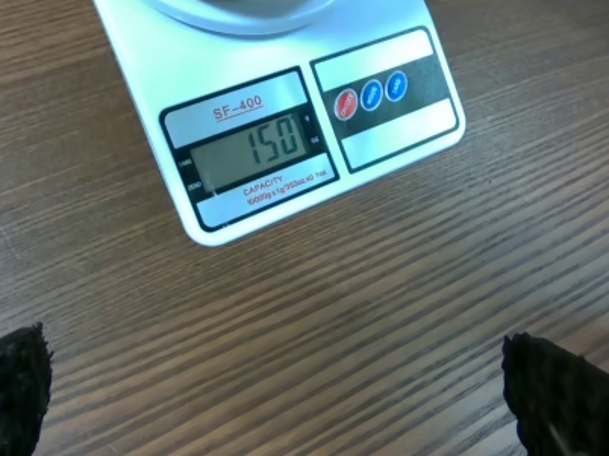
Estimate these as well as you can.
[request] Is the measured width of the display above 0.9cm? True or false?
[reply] True.
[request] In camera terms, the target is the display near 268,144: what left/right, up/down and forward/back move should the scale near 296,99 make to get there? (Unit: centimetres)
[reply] 1.2 left, 2.1 down, 0.5 back
